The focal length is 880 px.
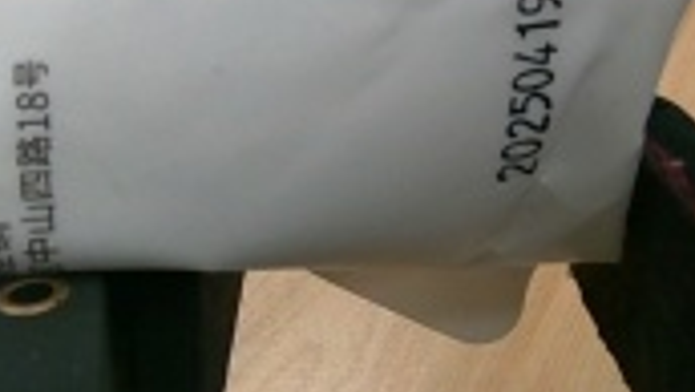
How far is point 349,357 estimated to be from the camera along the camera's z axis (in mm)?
208

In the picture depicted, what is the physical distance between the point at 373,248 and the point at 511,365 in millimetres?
148

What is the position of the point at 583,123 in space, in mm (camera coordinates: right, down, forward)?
(17, -5, 64)

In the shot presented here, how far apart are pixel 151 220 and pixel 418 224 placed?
0.75 inches

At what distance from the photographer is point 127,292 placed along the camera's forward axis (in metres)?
0.067

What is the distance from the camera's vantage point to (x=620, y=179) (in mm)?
72

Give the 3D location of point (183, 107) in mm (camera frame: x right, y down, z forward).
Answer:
(-11, -6, 57)

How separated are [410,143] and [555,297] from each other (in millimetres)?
168

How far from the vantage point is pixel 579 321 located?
214 millimetres

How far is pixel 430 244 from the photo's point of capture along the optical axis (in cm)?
6.7

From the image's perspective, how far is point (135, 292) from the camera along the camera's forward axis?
0.220ft

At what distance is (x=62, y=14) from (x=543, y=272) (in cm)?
18.6

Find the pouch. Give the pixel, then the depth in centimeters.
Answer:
[135,22], 5.5 centimeters

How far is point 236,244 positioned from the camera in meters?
0.063

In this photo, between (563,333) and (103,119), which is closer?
(103,119)

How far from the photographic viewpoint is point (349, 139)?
5.9cm

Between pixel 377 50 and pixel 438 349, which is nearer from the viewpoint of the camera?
pixel 377 50
